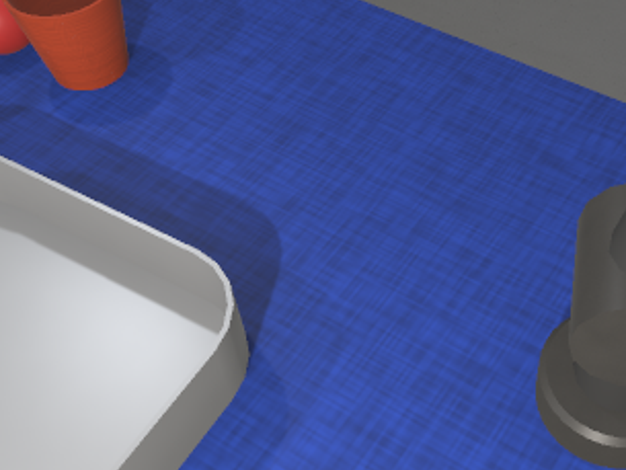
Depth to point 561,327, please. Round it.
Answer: 56 centimeters
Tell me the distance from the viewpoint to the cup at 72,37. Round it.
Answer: 74 centimeters
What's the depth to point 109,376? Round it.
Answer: 62 centimeters
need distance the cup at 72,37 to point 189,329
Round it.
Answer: 26 centimeters
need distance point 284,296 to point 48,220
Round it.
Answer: 18 centimeters
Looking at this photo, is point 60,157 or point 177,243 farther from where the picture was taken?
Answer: point 60,157
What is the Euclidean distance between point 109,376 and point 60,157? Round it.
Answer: 21 centimeters
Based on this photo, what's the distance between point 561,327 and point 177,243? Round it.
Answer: 24 centimeters
